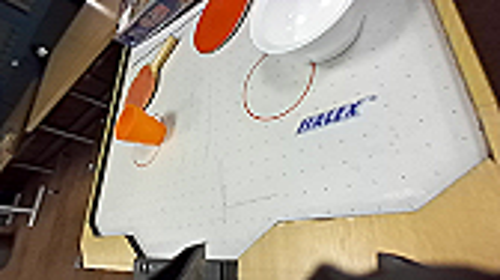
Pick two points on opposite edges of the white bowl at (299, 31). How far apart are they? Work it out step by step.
Actual size: about 13.1 cm
Edges: (251, 31), (358, 31)
Size in the image = 358 - 251 = 107 px
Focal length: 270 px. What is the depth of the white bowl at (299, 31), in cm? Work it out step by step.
Depth = focal length * actual size / size in the image = 270 * 13.1 / 107 = 33.1 cm
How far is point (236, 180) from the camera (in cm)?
36.3
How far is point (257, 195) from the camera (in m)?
0.332
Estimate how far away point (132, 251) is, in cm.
47.0
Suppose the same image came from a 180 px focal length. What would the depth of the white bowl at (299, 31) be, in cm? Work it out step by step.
Depth = focal length * actual size / size in the image = 180 * 13.1 / 107 = 22.0 cm
